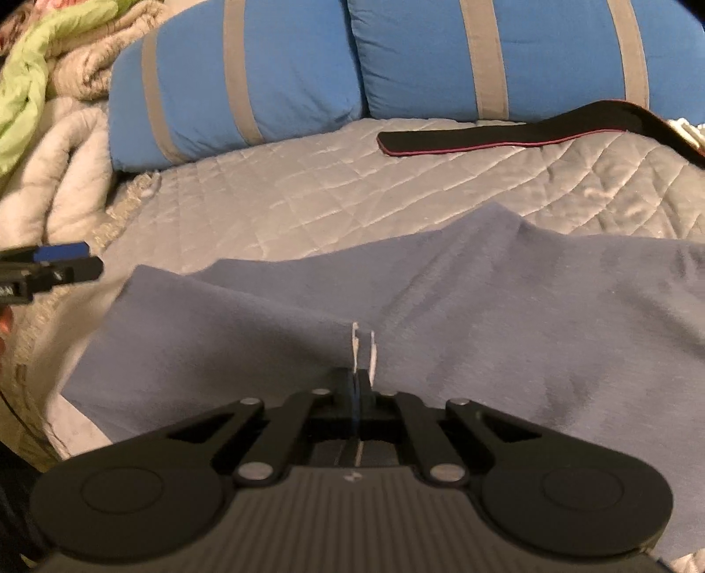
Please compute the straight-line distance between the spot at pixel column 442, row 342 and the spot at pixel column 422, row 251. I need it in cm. ~7.0 centimetres
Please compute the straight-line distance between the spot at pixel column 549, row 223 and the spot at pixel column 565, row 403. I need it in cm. ~16.7 centimetres
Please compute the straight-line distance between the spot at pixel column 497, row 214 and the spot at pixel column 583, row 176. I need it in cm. ~15.8 centimetres
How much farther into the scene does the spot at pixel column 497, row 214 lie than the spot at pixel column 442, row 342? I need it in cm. Looks like 3.9 centimetres.
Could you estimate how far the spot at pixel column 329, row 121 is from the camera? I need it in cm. Approximately 45.3 centimetres.
